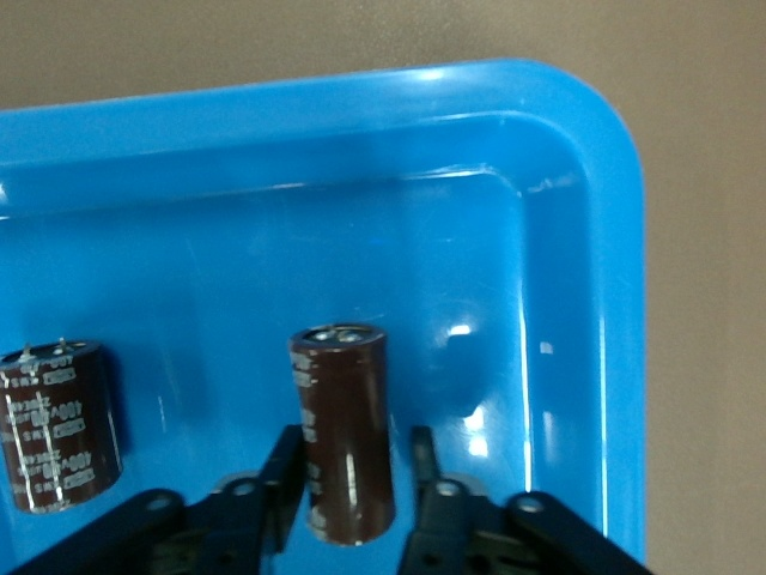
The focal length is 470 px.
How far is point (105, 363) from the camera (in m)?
0.16
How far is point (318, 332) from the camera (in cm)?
14.3
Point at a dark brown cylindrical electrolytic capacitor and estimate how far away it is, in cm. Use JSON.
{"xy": [339, 359], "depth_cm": 12.3}
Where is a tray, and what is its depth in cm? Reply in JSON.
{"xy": [453, 206], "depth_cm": 14.8}
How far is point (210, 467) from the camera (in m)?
0.17
